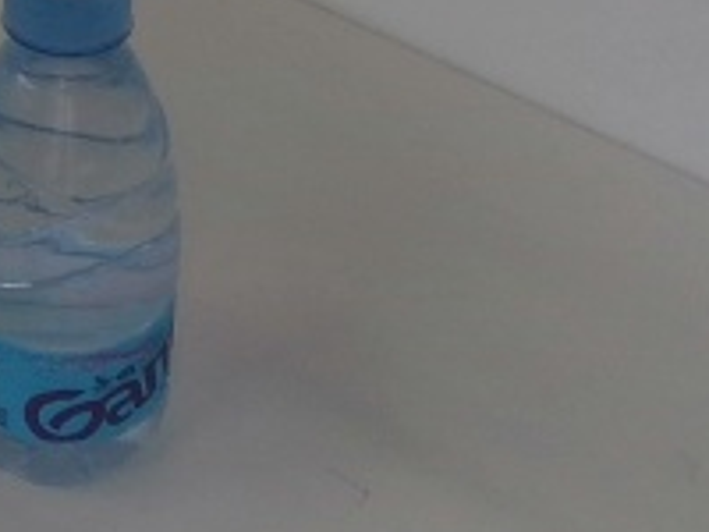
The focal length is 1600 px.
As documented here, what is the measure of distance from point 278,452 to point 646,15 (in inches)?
8.96

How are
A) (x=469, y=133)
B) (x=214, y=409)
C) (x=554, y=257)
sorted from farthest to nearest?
(x=469, y=133) → (x=554, y=257) → (x=214, y=409)

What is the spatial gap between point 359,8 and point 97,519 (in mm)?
285

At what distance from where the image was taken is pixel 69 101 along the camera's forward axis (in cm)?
39.1

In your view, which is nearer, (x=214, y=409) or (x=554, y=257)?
(x=214, y=409)

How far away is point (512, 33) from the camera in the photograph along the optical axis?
645 mm

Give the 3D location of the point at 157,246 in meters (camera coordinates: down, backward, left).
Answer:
(-0.005, -0.433, 0.053)

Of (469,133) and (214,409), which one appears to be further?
(469,133)

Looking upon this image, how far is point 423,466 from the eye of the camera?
19.93 inches

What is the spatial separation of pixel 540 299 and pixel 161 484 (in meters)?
0.156

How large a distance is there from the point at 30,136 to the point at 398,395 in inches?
6.98

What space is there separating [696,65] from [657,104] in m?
0.025

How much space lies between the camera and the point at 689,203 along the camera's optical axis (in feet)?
2.025

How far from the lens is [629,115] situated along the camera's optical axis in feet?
2.094

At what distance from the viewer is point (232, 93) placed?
63.0 centimetres

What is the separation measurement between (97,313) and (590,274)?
0.216 metres

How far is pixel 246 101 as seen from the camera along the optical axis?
0.629 metres

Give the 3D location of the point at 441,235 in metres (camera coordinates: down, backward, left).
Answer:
(-0.011, -0.585, -0.031)

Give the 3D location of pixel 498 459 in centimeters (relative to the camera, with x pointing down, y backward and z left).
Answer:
(6.0, -51.3, -4.4)

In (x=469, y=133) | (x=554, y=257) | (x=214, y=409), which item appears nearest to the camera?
(x=214, y=409)

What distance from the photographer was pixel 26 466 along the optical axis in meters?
0.471

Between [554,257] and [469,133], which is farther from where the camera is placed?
[469,133]

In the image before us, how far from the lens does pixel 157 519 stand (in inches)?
18.80
